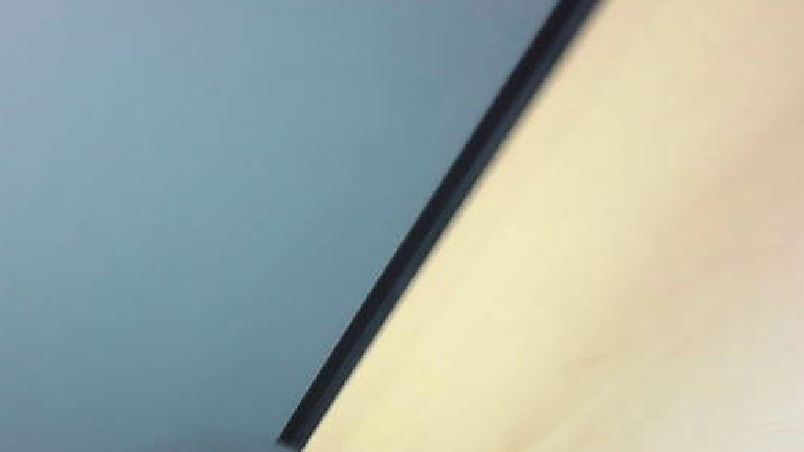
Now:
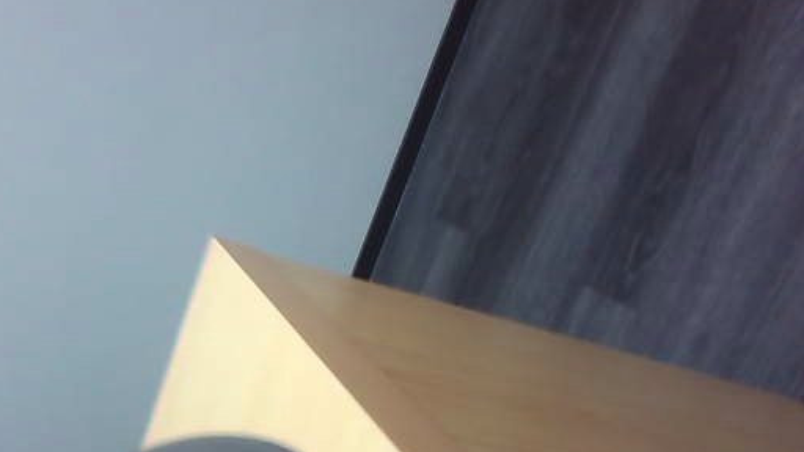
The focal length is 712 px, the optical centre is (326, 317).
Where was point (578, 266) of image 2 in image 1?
out of view
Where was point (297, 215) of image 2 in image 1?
out of view
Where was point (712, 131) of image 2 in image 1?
out of view
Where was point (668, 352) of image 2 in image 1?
out of view
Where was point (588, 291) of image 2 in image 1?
out of view
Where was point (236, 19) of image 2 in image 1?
out of view
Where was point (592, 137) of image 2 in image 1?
out of view
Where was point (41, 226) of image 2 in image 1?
out of view
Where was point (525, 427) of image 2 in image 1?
out of view
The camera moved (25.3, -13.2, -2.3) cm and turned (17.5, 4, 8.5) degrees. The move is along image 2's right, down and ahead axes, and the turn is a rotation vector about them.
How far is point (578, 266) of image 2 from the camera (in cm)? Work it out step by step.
In image 1: out of view, so can't triangulate
Depth ≈ 125.7 cm
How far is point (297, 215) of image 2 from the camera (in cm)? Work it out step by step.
In image 1: out of view, so can't triangulate
Depth ≈ 164.8 cm
